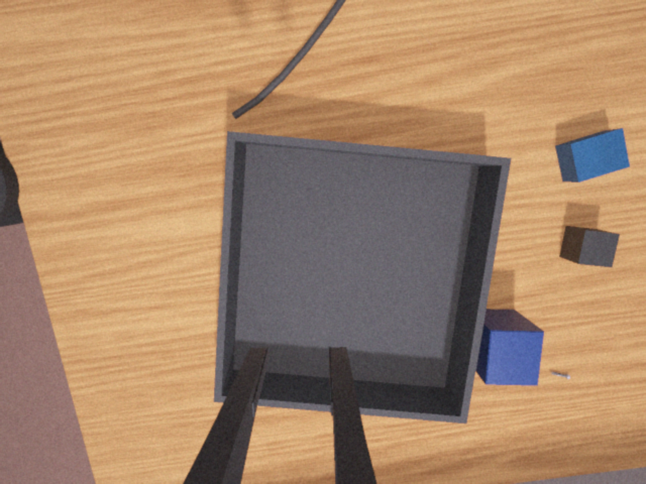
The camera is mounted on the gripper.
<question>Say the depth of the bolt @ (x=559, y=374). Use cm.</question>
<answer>43.3 centimeters</answer>
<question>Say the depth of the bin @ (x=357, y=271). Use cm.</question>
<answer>41.5 centimeters</answer>
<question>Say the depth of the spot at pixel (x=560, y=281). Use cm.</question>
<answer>42.0 centimeters</answer>
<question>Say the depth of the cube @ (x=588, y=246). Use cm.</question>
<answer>38.1 centimeters</answer>
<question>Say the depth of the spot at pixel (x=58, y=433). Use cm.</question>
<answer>124.3 centimeters</answer>
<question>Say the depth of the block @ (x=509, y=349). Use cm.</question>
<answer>36.9 centimeters</answer>
